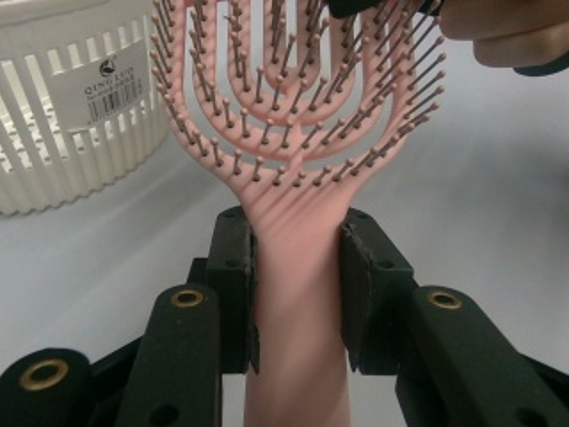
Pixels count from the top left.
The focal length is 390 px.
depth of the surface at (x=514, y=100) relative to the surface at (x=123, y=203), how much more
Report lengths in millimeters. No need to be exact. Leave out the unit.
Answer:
137
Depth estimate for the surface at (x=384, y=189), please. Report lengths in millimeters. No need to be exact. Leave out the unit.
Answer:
246
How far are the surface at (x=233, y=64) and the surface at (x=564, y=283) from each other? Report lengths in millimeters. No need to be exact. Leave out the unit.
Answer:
219
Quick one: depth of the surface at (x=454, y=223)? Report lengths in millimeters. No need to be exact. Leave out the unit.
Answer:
236
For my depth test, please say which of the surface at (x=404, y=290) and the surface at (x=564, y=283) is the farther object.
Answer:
surface at (x=564, y=283)
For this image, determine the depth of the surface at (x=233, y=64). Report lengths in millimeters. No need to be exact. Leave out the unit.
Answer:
89
